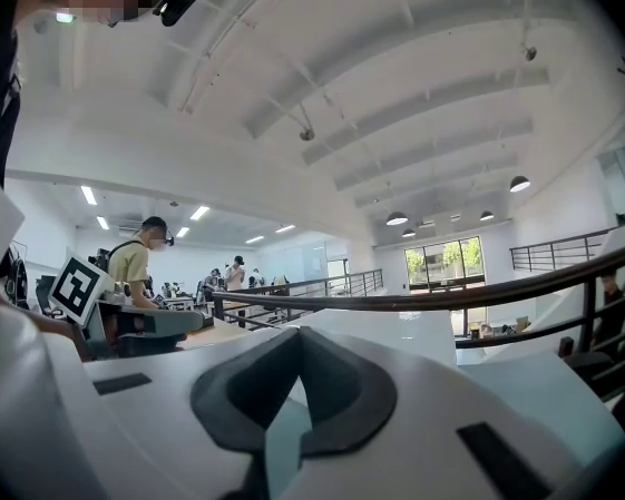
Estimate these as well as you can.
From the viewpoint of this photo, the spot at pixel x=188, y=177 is 176.5 centimeters away.
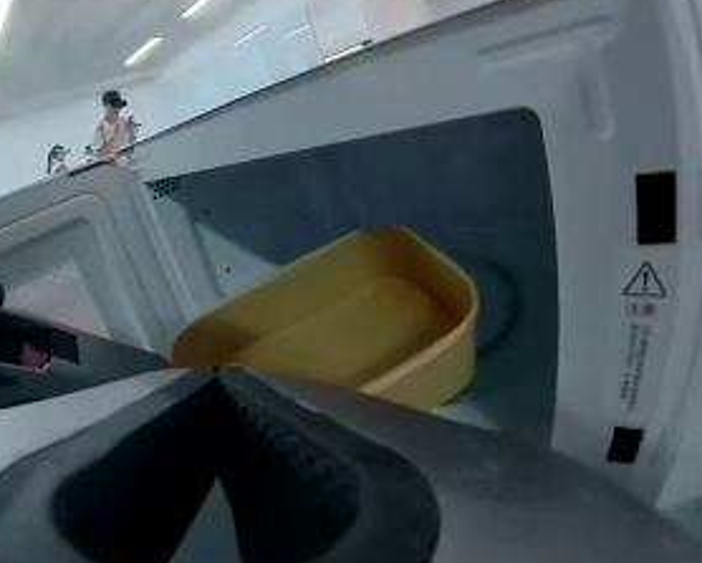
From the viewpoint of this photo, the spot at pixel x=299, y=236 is 46.4 centimeters away.
